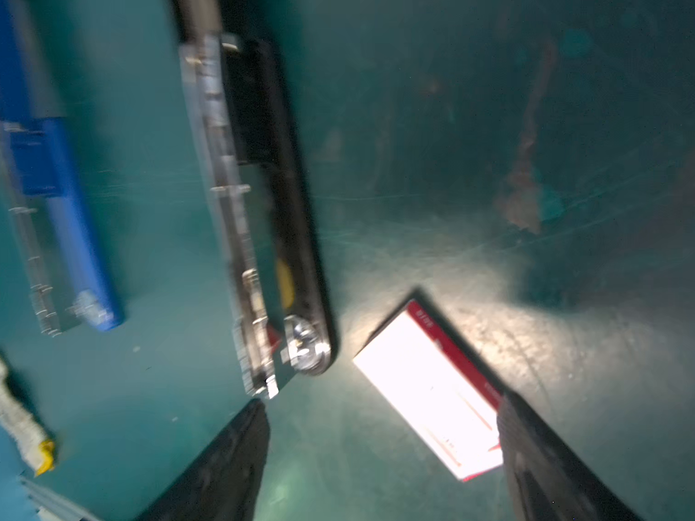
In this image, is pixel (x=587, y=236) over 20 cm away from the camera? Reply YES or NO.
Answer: NO
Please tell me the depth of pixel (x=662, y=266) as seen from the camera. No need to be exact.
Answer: About 9 cm from the camera.
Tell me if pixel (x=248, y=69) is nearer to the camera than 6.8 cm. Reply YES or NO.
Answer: NO
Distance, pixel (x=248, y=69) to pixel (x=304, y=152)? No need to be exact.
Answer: I get 4 cm.
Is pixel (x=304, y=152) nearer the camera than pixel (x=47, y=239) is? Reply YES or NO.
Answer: YES
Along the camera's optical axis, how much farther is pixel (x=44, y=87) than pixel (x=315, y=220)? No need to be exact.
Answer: My estimate is 7 cm.
